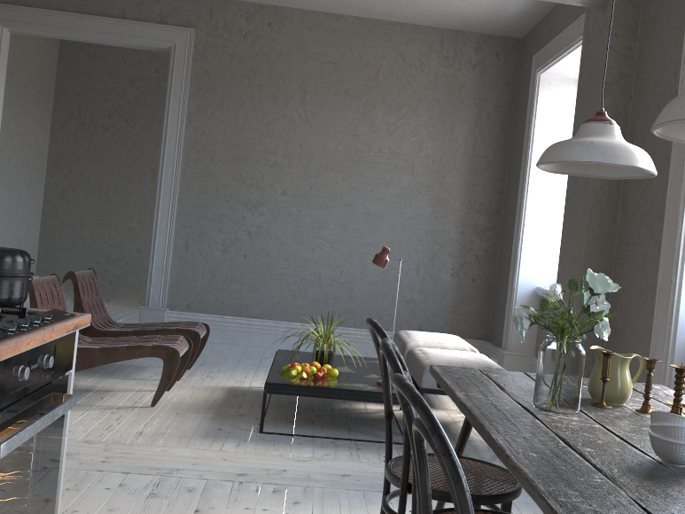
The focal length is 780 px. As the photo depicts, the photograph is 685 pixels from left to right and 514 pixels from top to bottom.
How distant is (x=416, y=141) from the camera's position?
7.64 m

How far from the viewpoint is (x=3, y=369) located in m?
1.77

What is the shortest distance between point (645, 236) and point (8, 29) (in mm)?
6182

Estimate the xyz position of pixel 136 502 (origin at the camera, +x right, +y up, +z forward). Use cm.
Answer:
(-83, -99, 326)

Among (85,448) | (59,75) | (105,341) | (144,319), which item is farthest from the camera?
(59,75)

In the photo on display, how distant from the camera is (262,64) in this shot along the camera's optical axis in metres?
7.57

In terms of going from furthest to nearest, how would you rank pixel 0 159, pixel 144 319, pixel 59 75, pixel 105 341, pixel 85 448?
pixel 59 75, pixel 0 159, pixel 144 319, pixel 105 341, pixel 85 448

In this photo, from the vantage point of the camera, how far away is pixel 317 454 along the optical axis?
4.18 m

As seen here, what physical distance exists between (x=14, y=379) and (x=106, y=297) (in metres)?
8.36

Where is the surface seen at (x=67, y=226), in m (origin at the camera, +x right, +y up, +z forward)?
(-3.36, 0.38, 9.88)

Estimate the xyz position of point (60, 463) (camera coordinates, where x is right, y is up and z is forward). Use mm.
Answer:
(-790, -579, 2273)

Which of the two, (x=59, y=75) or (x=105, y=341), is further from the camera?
(x=59, y=75)

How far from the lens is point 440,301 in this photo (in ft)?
25.2

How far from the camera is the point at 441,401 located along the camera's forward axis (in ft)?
19.4

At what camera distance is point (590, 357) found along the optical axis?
4.67 metres

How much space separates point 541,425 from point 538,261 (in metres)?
5.00

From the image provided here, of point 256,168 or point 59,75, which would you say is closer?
point 256,168

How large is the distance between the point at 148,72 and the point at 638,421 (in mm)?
8780

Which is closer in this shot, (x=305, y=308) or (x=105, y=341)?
(x=105, y=341)

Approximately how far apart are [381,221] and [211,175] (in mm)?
1689

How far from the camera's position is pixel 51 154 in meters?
9.85

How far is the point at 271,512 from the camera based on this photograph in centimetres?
326

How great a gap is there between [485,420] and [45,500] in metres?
1.20
